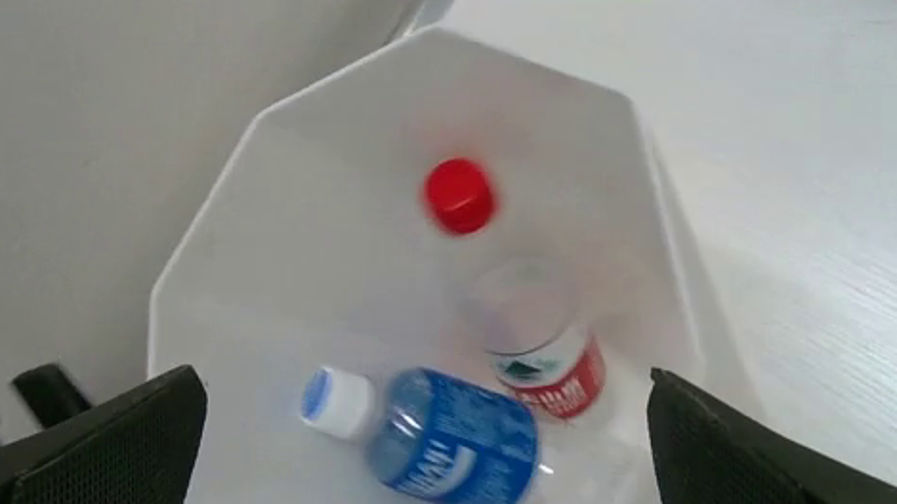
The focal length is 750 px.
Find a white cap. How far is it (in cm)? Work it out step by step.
Location: (336, 399)
Edge pixels: (304, 391), (373, 414)
Apparent span = sqrt((373 - 304)^2 + (414 - 391)^2) = 73 px
Physical span: about 3.5 cm
Depth = focal length * physical span / apparent span = 750 * 3.5 / 73 = 36.0 cm
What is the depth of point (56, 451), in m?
0.101
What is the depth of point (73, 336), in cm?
69.0
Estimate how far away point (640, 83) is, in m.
0.551
